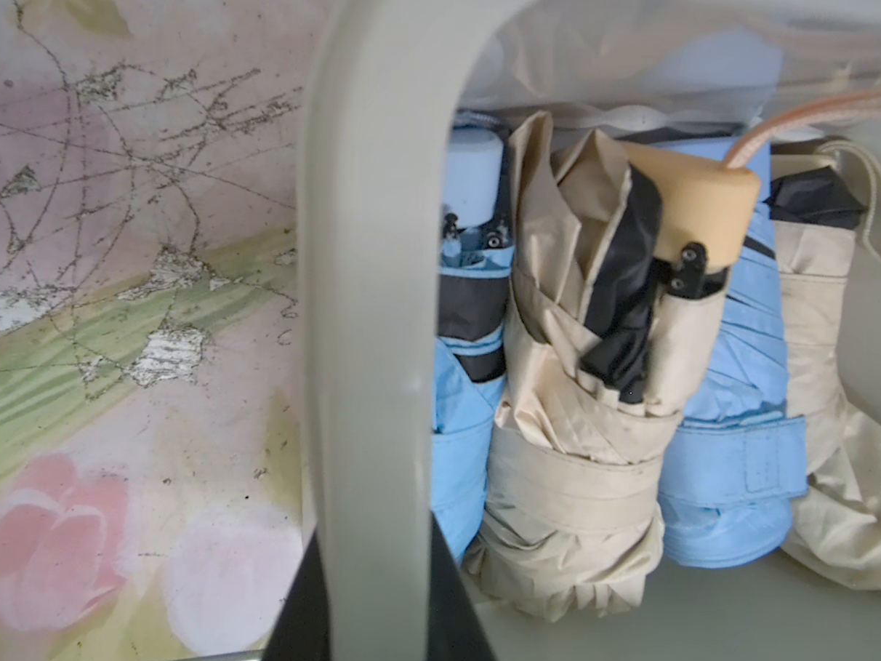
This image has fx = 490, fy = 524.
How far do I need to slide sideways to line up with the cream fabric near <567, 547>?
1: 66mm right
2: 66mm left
1: 66mm right
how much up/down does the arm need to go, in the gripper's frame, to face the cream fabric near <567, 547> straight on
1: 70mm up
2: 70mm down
2: 70mm down
